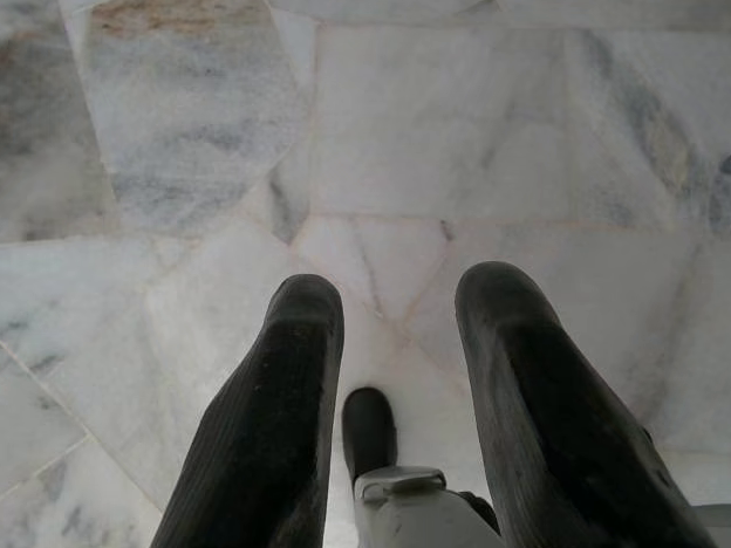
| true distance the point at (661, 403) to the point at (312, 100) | 66.9 cm |
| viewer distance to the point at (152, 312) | 67.2 cm |
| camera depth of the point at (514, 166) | 70.5 cm |
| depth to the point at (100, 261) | 68.5 cm |
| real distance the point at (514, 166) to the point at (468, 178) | 7.3 cm |
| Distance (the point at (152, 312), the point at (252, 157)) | 26.4 cm |
